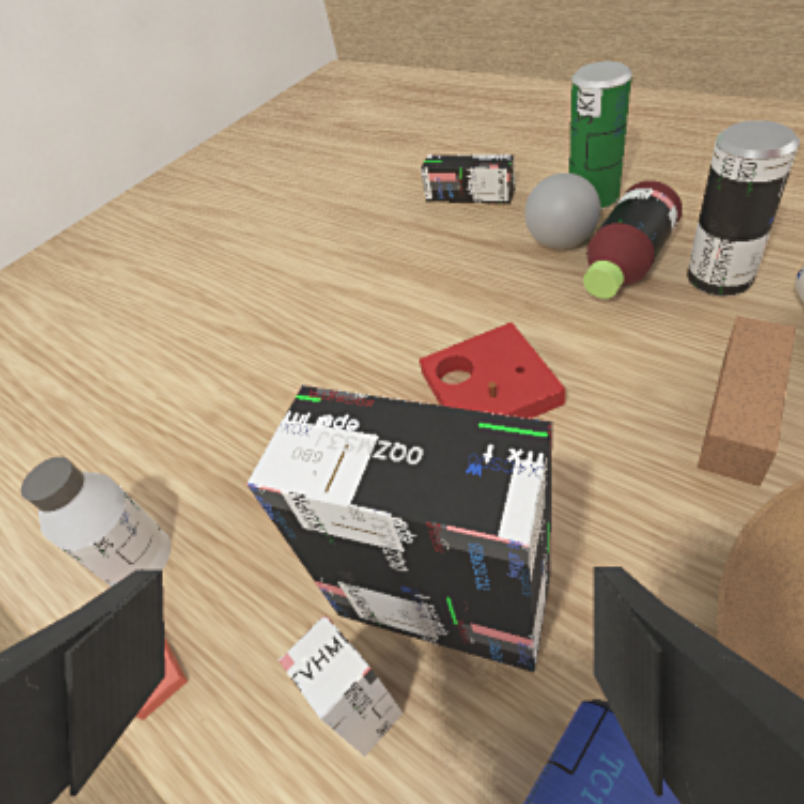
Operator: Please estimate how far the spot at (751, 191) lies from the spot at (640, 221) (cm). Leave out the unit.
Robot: 9.3
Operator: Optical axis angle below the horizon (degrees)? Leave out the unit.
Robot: 49
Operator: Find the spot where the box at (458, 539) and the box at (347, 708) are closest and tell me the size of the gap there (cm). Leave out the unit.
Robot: 2.3
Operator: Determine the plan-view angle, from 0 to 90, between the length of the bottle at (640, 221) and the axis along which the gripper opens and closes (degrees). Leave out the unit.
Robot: 55
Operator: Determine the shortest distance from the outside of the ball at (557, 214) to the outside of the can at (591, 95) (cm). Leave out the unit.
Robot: 2.1
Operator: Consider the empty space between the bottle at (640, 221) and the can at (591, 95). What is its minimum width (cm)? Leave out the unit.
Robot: 3.1
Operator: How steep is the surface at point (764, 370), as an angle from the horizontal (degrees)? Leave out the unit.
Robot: 0
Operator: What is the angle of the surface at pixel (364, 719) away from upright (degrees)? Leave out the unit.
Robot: 0
